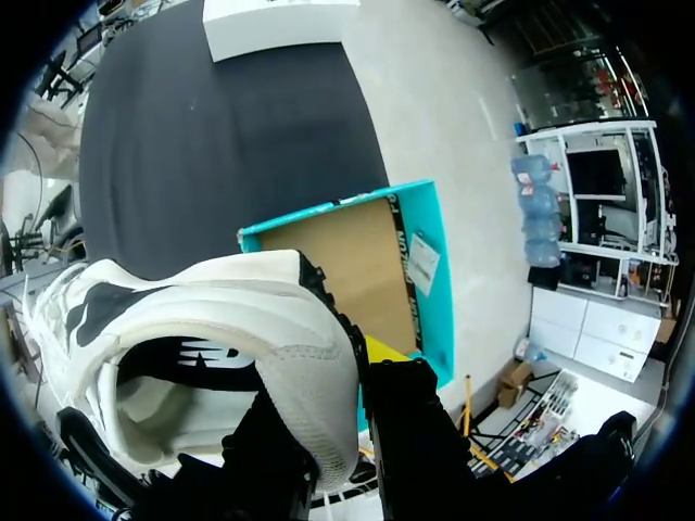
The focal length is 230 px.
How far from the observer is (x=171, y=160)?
314 mm

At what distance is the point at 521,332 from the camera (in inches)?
84.42

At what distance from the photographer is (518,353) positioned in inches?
82.44

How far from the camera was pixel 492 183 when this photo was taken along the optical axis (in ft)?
5.326

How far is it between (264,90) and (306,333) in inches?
18.90

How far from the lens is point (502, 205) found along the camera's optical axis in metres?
1.694

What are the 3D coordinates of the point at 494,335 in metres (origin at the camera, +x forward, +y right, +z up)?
(1.902, 1.499, -0.826)

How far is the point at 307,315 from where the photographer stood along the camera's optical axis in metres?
0.084

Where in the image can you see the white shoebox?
(277,22)

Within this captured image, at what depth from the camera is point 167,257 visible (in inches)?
13.26

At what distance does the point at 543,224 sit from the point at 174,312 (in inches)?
101.23

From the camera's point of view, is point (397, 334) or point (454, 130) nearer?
point (397, 334)

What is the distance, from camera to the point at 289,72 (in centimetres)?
36.3

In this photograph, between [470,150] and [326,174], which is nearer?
[326,174]

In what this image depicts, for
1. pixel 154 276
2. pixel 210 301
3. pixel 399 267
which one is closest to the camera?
pixel 210 301

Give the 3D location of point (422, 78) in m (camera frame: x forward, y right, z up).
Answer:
(1.294, 0.567, 1.335)

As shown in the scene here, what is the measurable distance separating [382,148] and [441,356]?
3.914 ft

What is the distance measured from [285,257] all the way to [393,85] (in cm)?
163.3
